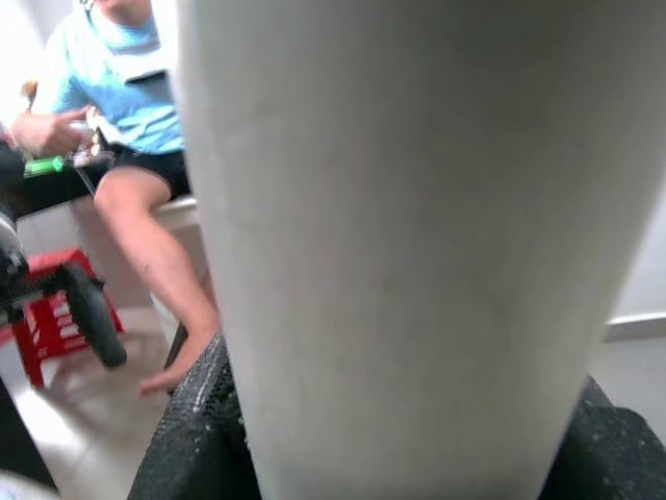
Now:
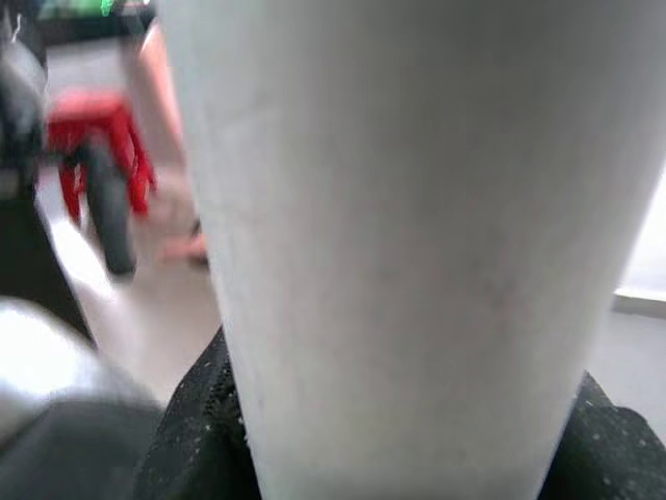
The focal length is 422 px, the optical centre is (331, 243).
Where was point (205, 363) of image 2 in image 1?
on the gripper
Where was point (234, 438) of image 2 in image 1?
on the gripper
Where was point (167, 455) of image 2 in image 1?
on the gripper
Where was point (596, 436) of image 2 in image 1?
on the gripper
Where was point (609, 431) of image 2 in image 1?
on the gripper
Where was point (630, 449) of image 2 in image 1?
on the gripper
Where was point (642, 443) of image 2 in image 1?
on the gripper
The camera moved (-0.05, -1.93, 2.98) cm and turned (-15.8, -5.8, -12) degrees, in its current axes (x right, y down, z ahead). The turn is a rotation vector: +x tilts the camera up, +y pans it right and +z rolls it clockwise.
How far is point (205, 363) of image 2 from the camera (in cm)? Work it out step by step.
Same point in image 1: it moves with the camera, so can't triangulate
Estimated depth ~ 7.1 cm
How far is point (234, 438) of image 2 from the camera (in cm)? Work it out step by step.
Same point in image 1: it moves with the camera, so can't triangulate
Estimated depth ~ 6.1 cm
